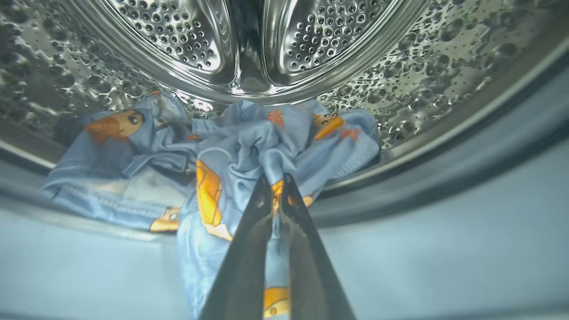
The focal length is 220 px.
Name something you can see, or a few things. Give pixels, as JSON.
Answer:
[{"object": "soft light-blue cartoon-printed clothes", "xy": [240, 146]}]

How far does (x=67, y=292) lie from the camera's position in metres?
0.119

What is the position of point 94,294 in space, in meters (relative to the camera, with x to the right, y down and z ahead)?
(-0.113, 0.083, 0.124)

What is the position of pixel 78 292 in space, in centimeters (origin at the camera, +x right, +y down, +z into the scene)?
(-12.2, 8.2, 12.1)

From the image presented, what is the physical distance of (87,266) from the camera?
0.420ft

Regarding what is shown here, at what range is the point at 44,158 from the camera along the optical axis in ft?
0.458

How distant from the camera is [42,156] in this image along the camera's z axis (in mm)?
139

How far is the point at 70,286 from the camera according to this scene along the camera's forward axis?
0.121 metres

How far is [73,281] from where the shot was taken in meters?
0.122

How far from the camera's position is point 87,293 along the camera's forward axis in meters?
0.122

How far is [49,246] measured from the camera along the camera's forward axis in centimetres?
12.4
